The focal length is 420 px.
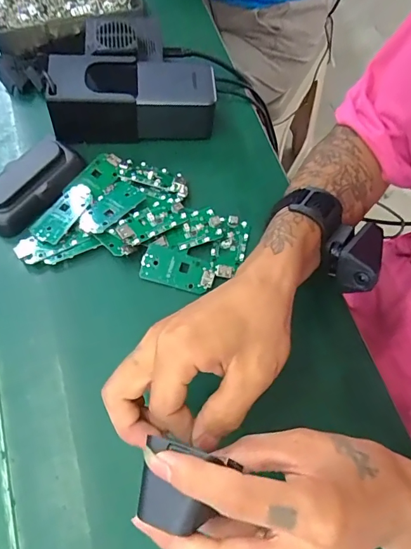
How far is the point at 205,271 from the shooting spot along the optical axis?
0.372m

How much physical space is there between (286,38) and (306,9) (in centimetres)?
4.8

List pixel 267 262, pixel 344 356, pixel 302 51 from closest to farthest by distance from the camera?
pixel 267 262, pixel 344 356, pixel 302 51

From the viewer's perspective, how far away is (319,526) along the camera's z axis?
0.595 ft

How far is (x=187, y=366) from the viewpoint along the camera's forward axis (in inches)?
9.27

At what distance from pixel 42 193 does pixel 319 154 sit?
9.80 inches

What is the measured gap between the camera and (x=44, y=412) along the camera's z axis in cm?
31.8

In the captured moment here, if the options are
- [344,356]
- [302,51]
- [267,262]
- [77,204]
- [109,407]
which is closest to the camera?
[109,407]

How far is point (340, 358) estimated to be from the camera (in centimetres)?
34.8

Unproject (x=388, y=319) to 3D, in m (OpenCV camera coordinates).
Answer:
(0.184, 0.046, 0.433)

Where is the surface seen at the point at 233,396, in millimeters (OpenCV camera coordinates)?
(16, 71, 243)

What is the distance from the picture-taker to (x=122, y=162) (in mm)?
415

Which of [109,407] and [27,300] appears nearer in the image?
[109,407]

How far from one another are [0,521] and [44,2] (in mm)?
525

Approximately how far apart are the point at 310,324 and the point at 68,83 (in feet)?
0.991

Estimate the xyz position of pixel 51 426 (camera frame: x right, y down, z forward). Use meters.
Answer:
(-0.117, 0.115, 0.315)

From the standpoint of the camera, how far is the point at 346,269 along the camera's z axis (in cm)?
31.0

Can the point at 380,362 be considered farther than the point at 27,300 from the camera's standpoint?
Yes

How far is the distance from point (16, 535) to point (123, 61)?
40.9cm

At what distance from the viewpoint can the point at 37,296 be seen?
14.09 inches

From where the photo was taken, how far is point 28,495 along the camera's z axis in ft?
0.960

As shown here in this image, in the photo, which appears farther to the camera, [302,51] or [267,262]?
[302,51]

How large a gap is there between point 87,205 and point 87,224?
0.86 inches
